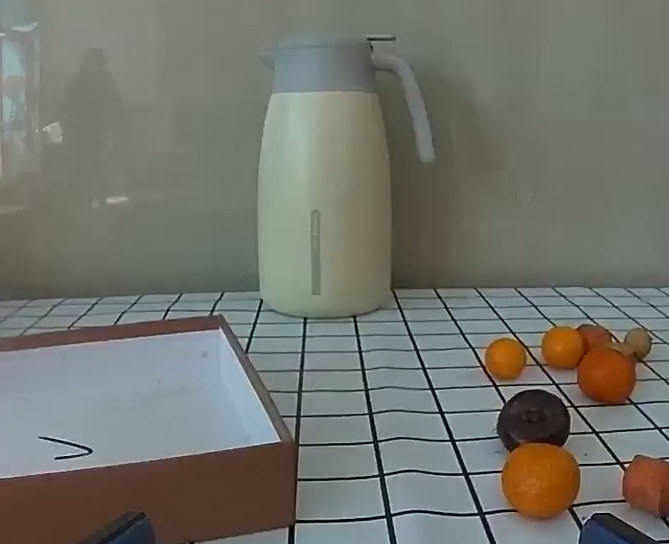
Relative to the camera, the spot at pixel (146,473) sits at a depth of 0.27 m.
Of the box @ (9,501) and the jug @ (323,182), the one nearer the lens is the box.
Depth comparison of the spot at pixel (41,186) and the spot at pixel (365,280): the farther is the spot at pixel (41,186).
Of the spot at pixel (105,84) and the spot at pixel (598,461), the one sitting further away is the spot at pixel (105,84).
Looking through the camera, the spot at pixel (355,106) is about 0.60 m away.
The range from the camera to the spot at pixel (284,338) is 0.58 m.
